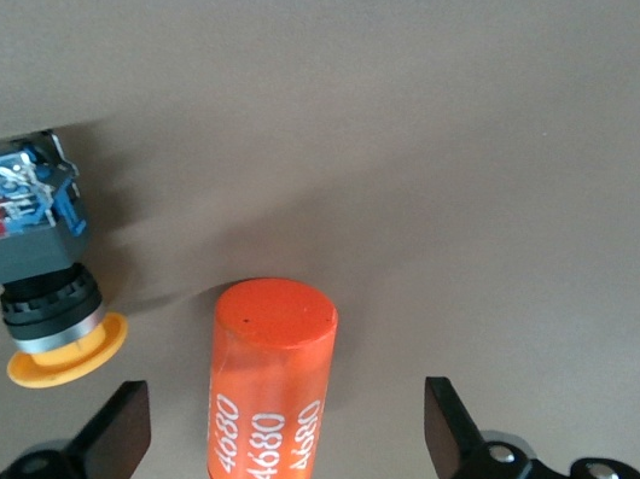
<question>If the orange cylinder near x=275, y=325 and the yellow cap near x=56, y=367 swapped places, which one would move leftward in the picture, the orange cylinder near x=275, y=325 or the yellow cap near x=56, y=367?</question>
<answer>The orange cylinder</answer>
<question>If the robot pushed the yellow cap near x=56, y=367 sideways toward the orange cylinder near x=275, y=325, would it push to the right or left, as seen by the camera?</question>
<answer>Right</answer>
